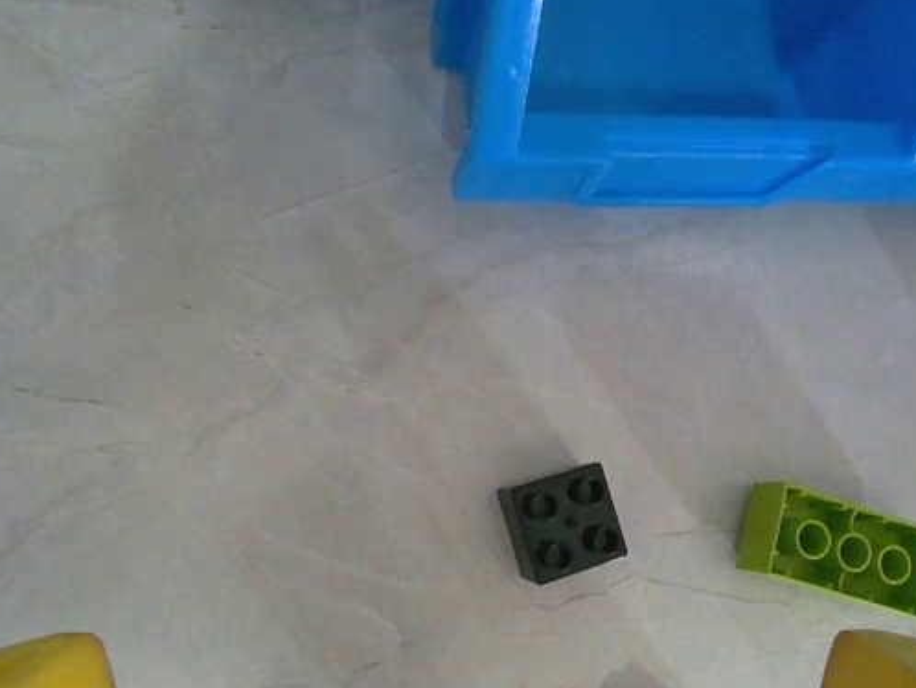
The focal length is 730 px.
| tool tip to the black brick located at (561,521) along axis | 12.0 cm. |
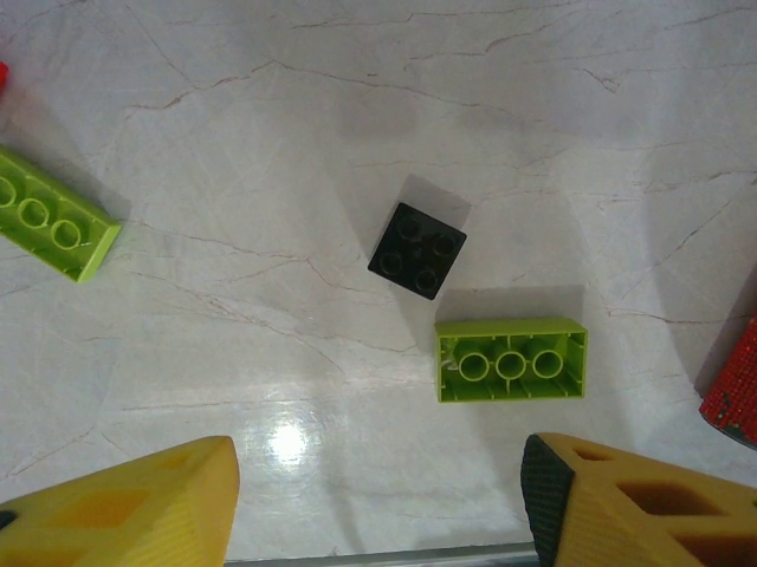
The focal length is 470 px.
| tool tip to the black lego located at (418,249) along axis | 11.1 cm. |
